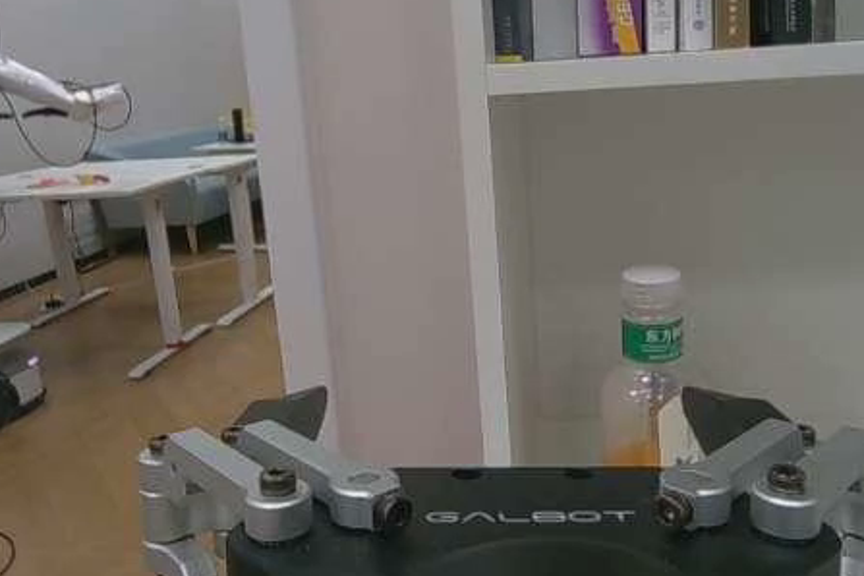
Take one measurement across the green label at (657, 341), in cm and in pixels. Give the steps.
Actual size: about 3.7 cm
Edges: (623, 341), (681, 341)
Apparent size = 681 - 623 = 58 px
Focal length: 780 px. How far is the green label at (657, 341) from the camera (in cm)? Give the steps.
Distance from the camera = focal length * actual size / apparent size = 780 * 3.7 / 58 = 49.8 cm
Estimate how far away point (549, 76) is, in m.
0.45
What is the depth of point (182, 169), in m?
3.32
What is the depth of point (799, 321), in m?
0.71
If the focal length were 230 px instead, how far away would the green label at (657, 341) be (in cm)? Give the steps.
Distance from the camera = focal length * actual size / apparent size = 230 * 3.7 / 58 = 14.7 cm
